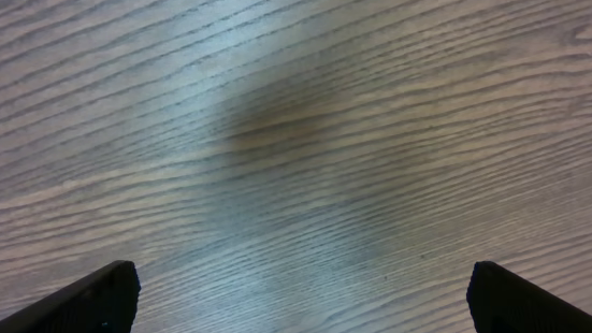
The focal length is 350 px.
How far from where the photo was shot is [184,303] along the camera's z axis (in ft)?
0.880

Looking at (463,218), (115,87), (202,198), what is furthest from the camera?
(463,218)

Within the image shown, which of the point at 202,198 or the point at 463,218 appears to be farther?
the point at 463,218

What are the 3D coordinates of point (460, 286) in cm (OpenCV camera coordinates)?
(13.6, 9.9, 28.9)

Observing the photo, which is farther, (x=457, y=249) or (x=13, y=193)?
(x=457, y=249)

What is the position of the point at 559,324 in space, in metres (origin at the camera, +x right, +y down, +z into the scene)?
(0.047, 0.029, 0.063)

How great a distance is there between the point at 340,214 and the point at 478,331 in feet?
0.553

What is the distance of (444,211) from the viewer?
0.266 meters

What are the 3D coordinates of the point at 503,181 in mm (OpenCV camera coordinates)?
(158, 11, 264)

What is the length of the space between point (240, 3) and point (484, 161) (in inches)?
8.06

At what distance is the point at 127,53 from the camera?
213 millimetres

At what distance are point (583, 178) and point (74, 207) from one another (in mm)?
379

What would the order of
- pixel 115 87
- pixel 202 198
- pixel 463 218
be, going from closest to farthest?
pixel 115 87
pixel 202 198
pixel 463 218

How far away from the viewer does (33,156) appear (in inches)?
8.88

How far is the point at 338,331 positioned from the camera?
29.0cm

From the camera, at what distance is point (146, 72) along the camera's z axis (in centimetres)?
21.7

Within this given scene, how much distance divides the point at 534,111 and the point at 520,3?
7.6 centimetres

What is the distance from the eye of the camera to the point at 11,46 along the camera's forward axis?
8.09 inches

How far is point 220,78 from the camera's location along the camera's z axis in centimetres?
22.3

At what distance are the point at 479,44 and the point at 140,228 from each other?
267 millimetres

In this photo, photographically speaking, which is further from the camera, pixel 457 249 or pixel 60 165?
pixel 457 249

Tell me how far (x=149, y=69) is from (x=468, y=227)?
0.847ft

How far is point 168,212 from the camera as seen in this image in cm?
24.5
